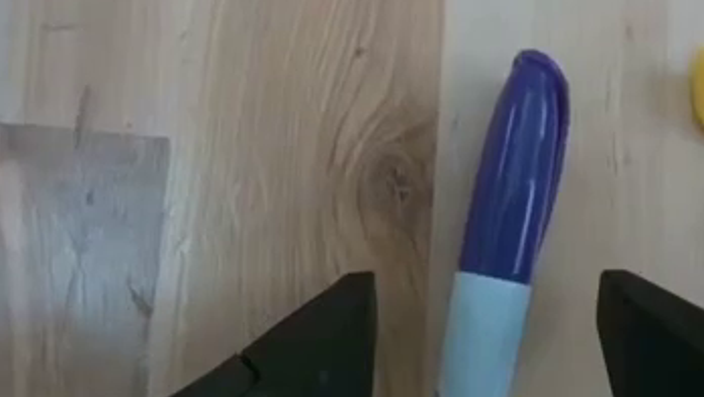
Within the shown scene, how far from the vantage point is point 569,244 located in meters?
0.113

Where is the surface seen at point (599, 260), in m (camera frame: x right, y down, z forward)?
(0.045, 0.011, 0.113)

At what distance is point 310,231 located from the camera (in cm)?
10.9

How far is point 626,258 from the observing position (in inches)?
4.49

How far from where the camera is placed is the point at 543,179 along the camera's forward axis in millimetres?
103

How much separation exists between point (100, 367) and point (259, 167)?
0.039 metres

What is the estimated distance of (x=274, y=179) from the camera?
10.9 centimetres

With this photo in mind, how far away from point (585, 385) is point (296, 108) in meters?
0.069

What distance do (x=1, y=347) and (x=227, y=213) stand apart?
38mm

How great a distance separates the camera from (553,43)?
4.58 inches

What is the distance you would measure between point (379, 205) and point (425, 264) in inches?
0.50

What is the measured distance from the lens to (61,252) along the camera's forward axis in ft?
0.346

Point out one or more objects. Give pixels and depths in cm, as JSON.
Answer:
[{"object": "purple-capped marker", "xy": [504, 195], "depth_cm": 10.2}]

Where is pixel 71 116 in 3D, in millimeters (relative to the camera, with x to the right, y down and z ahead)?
(-43, -13, 107)

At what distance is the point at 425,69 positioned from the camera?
0.113 meters
